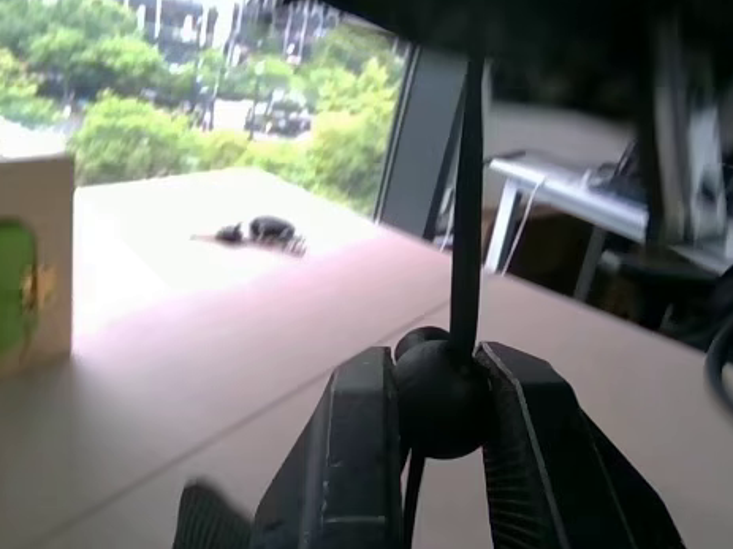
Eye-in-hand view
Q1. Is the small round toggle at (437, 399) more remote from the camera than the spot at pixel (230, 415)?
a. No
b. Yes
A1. a

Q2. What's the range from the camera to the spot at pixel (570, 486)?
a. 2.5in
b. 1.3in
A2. a

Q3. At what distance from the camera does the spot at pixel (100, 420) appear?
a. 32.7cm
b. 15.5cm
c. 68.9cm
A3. a

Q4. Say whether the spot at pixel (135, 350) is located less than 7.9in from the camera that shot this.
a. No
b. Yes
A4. a

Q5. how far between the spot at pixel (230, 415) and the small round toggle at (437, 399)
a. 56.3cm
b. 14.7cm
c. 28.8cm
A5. c

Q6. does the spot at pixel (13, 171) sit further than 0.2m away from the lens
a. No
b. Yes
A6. b

